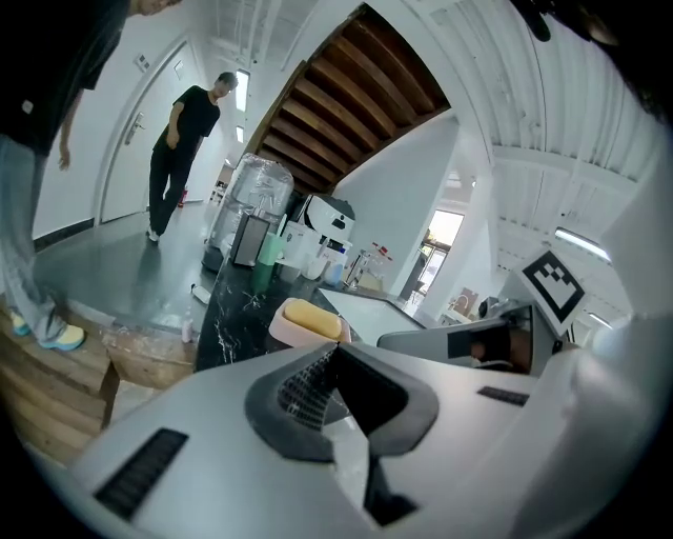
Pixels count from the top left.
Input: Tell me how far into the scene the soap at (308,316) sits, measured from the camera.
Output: Approx. 23 cm
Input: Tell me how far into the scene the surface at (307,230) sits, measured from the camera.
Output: Approx. 113 cm
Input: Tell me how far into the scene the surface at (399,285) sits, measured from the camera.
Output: Approx. 135 cm
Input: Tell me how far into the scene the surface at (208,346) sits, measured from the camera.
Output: Approx. 14 cm
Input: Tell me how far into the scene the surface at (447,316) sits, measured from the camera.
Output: Approx. 241 cm
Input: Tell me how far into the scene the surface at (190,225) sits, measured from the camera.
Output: Approx. 180 cm
